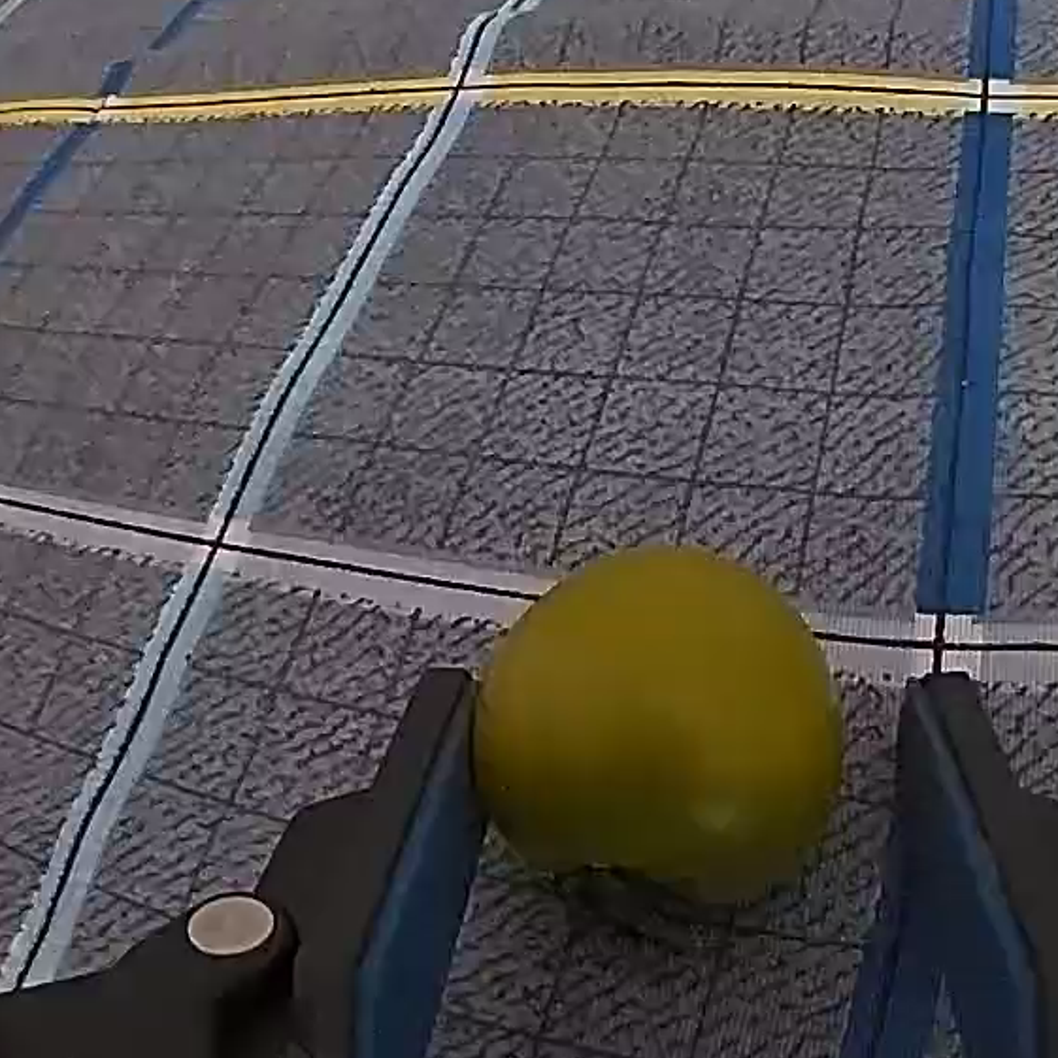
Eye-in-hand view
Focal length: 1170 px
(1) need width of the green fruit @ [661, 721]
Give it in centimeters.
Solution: 3.5 centimeters
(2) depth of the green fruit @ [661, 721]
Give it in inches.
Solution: 4.0 inches
